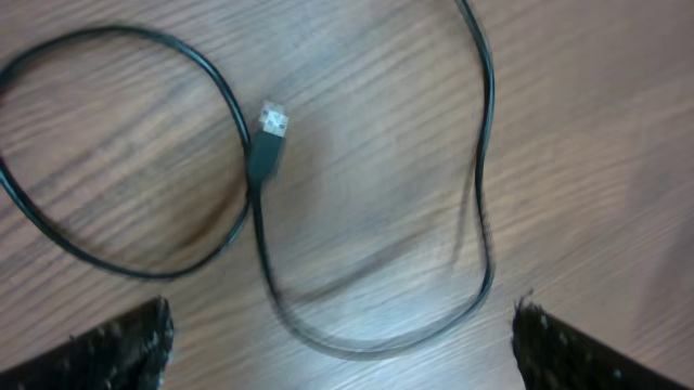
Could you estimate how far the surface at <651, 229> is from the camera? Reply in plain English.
The surface at <651, 229> sits 24.5 cm from the camera.
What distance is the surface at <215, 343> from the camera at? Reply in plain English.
In camera coordinates, the surface at <215, 343> has a depth of 21.2 cm.
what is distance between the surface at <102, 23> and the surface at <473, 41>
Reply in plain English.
The distance from the surface at <102, 23> to the surface at <473, 41> is 19.4 cm.
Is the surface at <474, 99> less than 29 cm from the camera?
yes
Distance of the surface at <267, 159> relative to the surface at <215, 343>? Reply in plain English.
The 3D distance between the surface at <215, 343> and the surface at <267, 159> comes to 11.7 cm.
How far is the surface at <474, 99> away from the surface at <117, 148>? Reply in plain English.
The surface at <474, 99> and the surface at <117, 148> are 19.9 cm apart.
